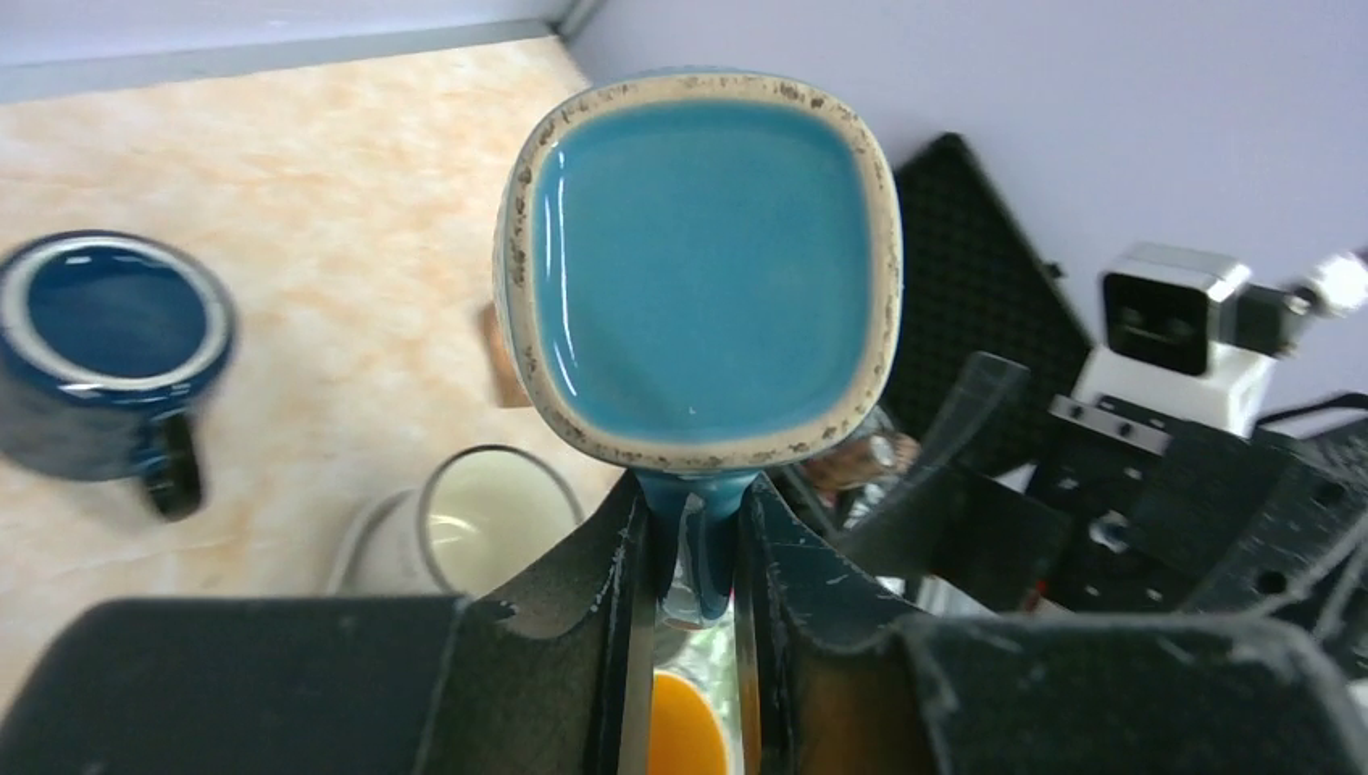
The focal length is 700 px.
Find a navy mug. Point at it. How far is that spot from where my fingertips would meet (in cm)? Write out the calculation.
Where the fingertips would meet: at (695, 478), depth: about 14.9 cm
Navy mug: at (116, 310), depth: about 28.2 cm
Ahead = object depth - fingertip depth = 28.2 - 14.9 = 13.3 cm
Right of the fingertips: about -23.7 cm
Down from the fingertips: about -5.1 cm
Distance = sqrt(ahead^2 + right^2 + down^2) = sqrt(13.3^2 + (-23.7)^2 + (-5.1)^2) = 27.7 cm
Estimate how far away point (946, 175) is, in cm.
65.1
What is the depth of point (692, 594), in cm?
12.5
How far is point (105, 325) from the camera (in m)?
0.277
